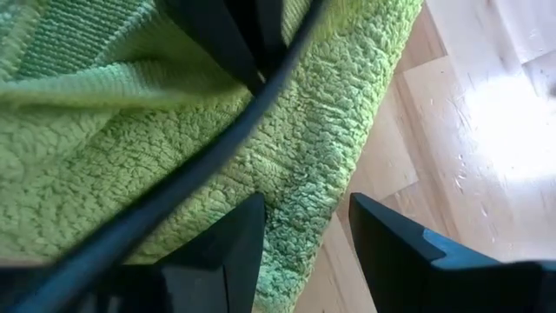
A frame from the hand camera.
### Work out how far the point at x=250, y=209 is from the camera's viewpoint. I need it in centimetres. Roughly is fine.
9

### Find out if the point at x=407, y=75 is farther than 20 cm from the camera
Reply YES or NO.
NO

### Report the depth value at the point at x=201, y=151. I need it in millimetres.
108

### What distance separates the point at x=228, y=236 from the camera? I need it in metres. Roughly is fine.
0.07

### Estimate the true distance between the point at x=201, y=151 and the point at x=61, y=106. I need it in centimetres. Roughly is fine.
5

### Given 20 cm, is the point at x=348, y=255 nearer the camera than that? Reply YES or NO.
YES

